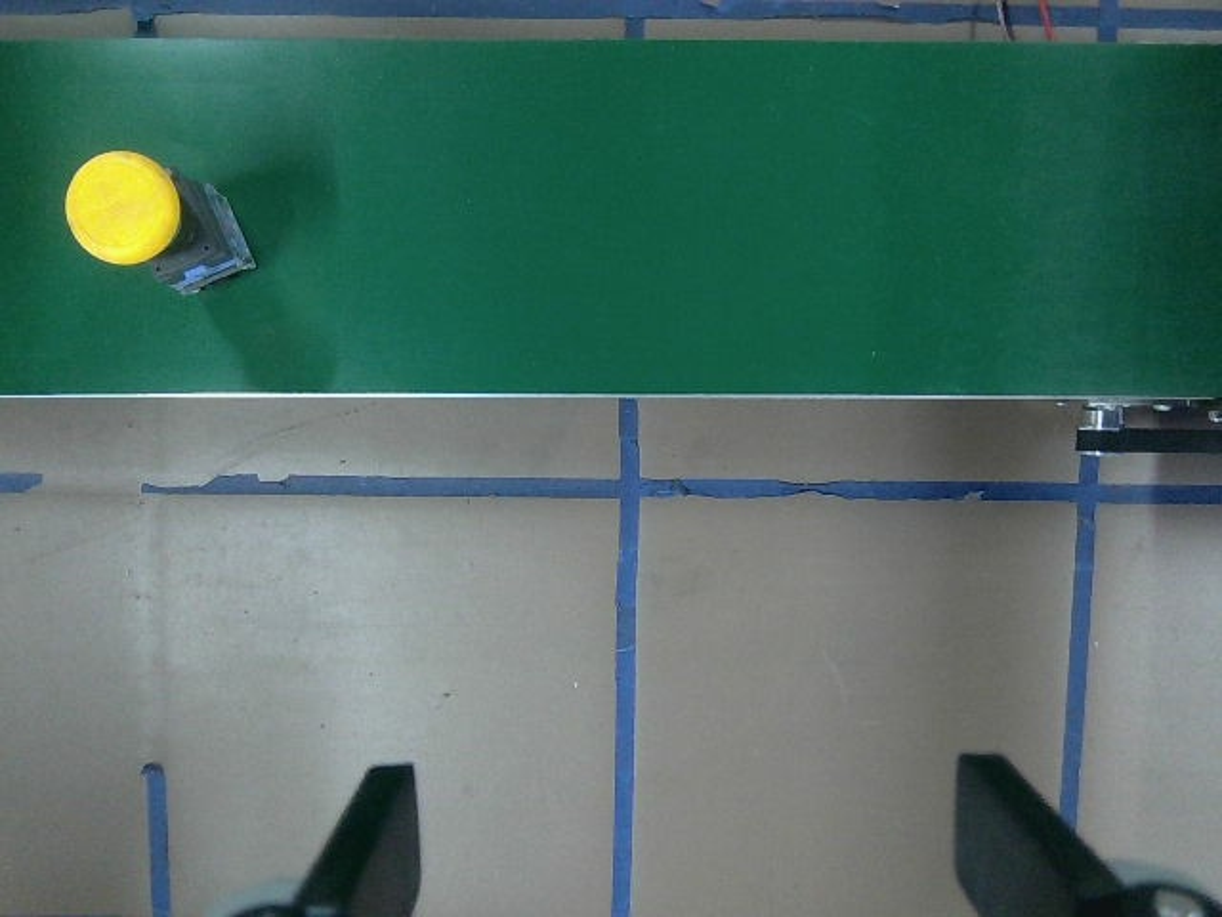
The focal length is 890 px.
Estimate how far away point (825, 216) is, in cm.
37.8
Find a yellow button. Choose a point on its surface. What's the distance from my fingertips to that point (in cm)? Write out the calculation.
Where the fingertips would meet: pixel (680, 778), depth ≈ 16.0 cm
Yellow button: pixel (125, 211), depth ≈ 31.0 cm
Ahead = object depth - fingertip depth = 31.0 - 16.0 = 15.0 cm
Right of the fingertips ≈ -18.3 cm
Down from the fingertips ≈ -14.4 cm
Total distance = √(ahead² + right² + down²) = √(15.0² + (-18.3)² + (-14.4)²) = 27.7 cm
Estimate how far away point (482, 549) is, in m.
0.460
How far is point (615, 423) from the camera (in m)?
0.454
